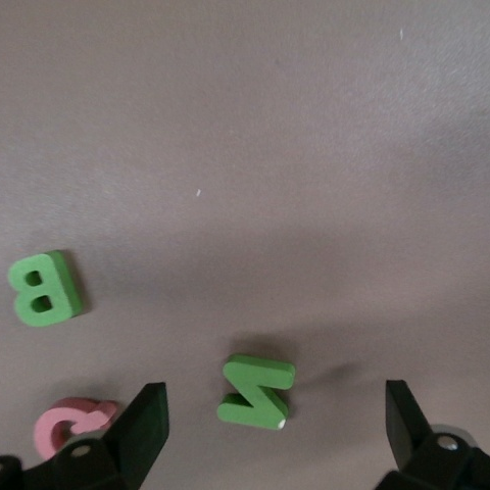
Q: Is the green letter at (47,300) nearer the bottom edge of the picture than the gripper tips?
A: No.
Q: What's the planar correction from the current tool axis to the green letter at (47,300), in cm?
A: Move the gripper 10.4 centimeters to the left and 3.4 centimeters up.
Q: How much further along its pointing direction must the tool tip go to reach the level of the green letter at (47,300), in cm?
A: Approximately 1.8 centimeters.
